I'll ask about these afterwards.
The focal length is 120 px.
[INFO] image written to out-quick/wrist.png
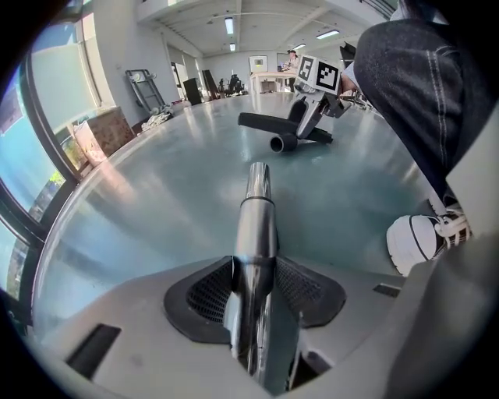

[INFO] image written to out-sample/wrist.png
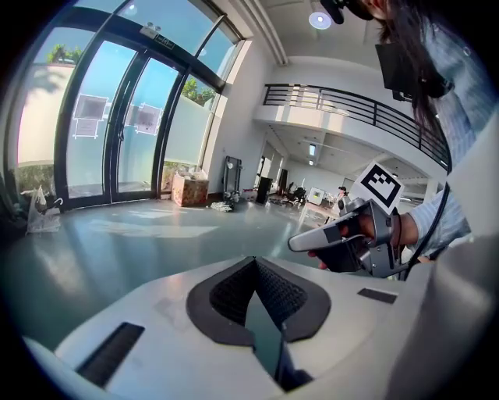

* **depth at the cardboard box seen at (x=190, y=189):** 197.7 cm
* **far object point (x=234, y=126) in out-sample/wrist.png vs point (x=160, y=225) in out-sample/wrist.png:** point (x=234, y=126) in out-sample/wrist.png
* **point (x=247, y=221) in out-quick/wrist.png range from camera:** 10.9 cm
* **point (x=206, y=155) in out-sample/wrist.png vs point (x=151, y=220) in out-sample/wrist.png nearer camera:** point (x=151, y=220) in out-sample/wrist.png
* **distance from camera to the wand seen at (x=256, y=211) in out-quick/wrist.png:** 11.3 cm
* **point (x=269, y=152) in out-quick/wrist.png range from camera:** 27.9 cm
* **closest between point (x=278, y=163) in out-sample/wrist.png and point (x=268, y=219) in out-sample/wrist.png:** point (x=268, y=219) in out-sample/wrist.png
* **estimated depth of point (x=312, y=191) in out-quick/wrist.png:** 18.8 cm
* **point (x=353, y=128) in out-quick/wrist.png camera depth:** 40.1 cm
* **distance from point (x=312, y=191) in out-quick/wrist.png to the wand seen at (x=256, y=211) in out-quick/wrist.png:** 12.5 cm
